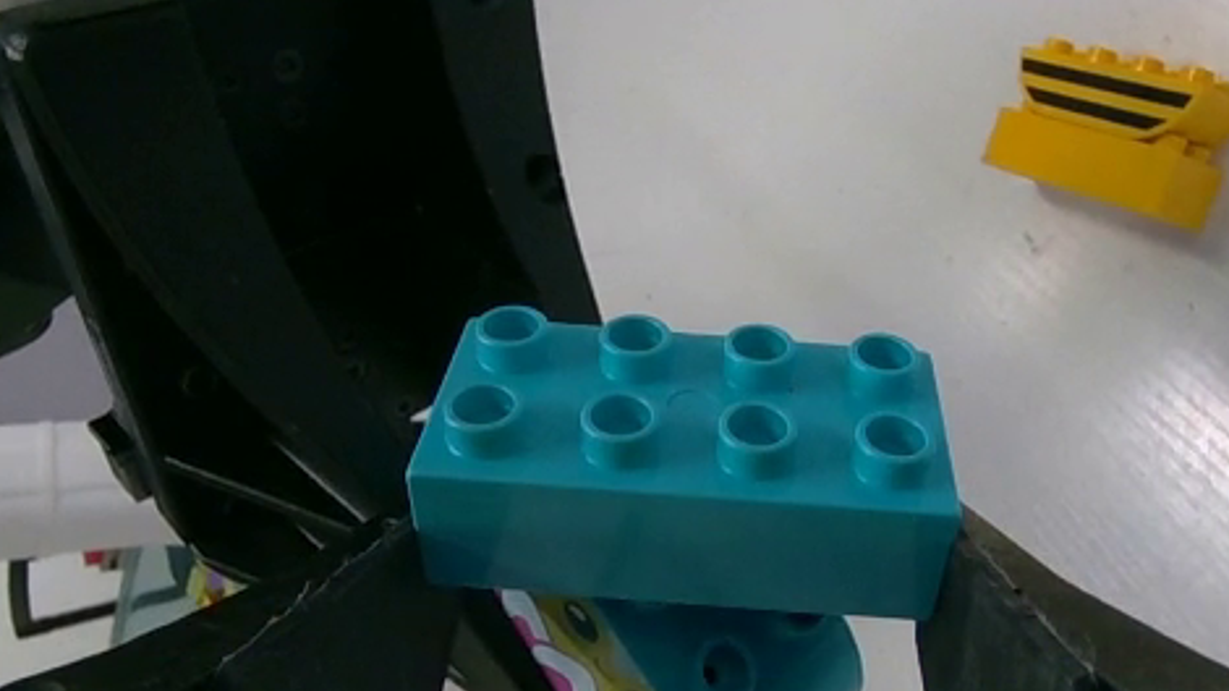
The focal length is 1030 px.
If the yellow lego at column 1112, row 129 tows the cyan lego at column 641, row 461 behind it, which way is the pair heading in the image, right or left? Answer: Right
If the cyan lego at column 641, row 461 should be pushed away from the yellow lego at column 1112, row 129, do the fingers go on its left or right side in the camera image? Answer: Right
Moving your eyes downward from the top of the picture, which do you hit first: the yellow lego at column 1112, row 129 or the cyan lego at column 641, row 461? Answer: The yellow lego
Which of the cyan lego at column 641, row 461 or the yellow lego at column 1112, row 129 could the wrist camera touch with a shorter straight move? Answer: The cyan lego
